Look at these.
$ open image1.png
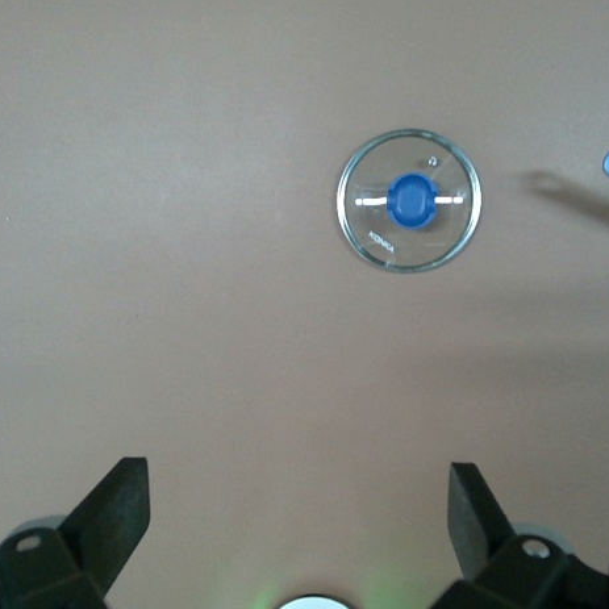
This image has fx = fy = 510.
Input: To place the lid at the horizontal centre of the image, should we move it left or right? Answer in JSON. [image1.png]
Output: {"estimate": "left"}
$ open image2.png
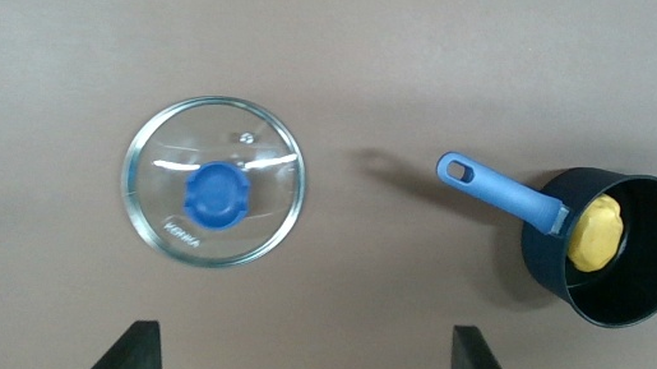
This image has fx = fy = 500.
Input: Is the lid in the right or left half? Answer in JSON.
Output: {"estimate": "left"}
